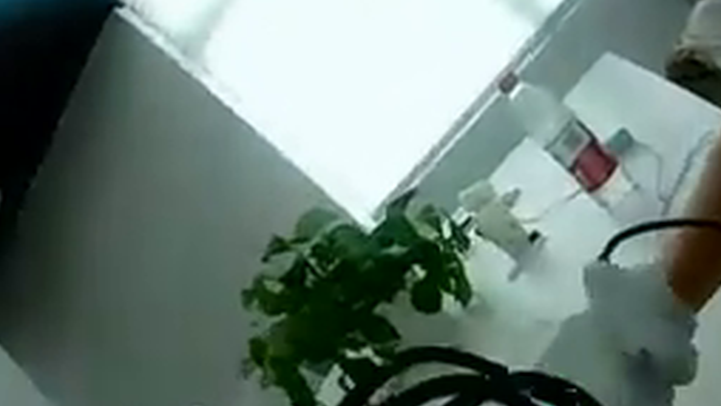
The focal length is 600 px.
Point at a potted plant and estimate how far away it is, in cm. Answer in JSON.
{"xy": [359, 296], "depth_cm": 96.0}
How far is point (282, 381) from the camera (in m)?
0.989
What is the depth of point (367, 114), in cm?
259.2
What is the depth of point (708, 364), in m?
0.349
